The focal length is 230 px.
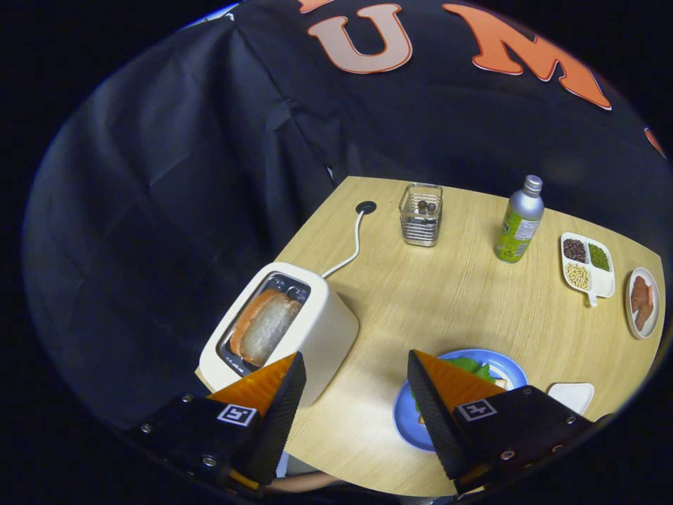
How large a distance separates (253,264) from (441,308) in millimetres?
767

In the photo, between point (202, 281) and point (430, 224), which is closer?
point (430, 224)

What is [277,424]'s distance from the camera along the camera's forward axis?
69 millimetres

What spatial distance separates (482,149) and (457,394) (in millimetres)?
666

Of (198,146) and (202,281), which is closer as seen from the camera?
(198,146)

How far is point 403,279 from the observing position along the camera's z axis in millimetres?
421

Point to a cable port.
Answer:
(365, 207)

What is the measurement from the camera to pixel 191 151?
0.590 m

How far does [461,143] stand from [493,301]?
502mm

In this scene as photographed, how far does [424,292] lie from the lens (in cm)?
38.8

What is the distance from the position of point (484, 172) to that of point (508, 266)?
0.371 m

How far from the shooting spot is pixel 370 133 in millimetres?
743

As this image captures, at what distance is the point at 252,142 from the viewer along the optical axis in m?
0.752

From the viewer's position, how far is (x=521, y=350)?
246mm

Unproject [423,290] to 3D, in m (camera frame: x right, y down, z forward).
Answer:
(0.158, 0.078, 0.391)

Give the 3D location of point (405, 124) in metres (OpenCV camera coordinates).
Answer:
(0.206, -0.466, 0.594)

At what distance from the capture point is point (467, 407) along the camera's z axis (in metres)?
0.056

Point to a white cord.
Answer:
[357,250]
